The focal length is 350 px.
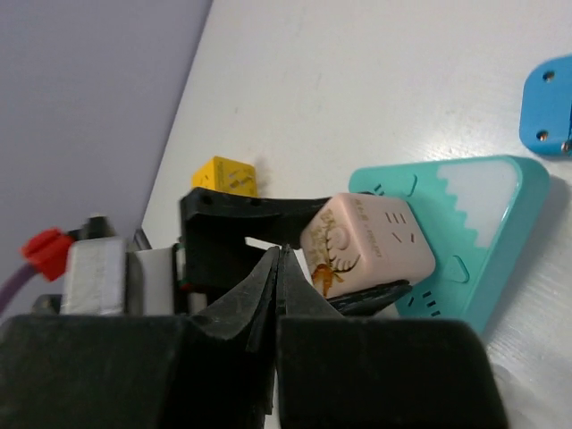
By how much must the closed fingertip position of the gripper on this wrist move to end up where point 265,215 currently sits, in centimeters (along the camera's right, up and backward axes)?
(-1.2, 1.7, -7.3)

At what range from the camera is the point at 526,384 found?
0.205 m

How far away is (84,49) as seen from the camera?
56.3cm

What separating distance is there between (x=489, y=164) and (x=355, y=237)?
86 mm

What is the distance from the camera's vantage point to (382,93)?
1.029 ft

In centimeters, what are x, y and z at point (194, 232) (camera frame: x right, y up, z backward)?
(-5.9, -1.2, -21.1)

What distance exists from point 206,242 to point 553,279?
8.08 inches

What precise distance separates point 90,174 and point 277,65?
0.428 meters

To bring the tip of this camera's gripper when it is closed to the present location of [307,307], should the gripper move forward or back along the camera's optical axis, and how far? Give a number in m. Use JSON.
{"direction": "back", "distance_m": 0.065}

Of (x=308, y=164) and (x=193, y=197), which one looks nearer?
(x=193, y=197)

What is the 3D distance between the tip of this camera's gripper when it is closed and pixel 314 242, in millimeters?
81

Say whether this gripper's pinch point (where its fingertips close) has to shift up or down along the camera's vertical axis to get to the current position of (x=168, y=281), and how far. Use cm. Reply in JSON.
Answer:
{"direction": "down", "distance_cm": 2.1}

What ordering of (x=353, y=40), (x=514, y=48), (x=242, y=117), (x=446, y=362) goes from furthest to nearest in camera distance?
(x=242, y=117) → (x=353, y=40) → (x=514, y=48) → (x=446, y=362)

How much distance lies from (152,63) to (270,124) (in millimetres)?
335

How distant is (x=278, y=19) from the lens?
1.497 feet

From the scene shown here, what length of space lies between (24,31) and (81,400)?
2.226ft

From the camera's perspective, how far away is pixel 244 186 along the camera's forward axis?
426 millimetres

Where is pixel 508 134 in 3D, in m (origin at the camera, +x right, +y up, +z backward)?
(0.143, 0.052, -0.231)

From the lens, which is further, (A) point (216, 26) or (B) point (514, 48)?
(A) point (216, 26)

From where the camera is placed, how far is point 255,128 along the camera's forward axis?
46.2cm

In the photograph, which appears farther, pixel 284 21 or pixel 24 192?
pixel 24 192

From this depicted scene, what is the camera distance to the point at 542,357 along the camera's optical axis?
0.662 ft

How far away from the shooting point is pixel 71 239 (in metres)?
0.162

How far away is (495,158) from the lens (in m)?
0.194

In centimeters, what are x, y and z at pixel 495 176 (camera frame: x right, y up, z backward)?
(11.2, 2.0, -19.2)

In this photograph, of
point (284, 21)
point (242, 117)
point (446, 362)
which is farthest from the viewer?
point (242, 117)

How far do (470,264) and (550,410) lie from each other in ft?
0.305
